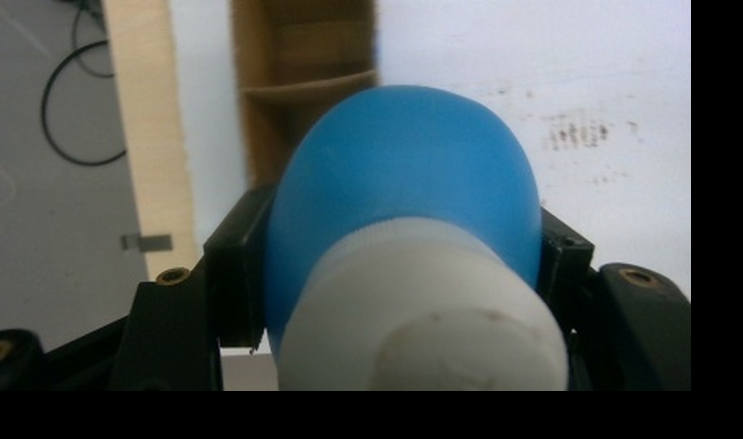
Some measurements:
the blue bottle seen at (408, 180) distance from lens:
7.4cm.
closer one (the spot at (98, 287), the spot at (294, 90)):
The spot at (294, 90).
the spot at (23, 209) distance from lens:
116.2cm.
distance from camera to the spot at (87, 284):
118.4cm.
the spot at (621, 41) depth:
38.4cm.
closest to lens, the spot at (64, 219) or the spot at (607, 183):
The spot at (607, 183).
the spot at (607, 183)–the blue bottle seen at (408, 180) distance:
43.8cm.
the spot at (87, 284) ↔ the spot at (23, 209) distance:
32.0cm.
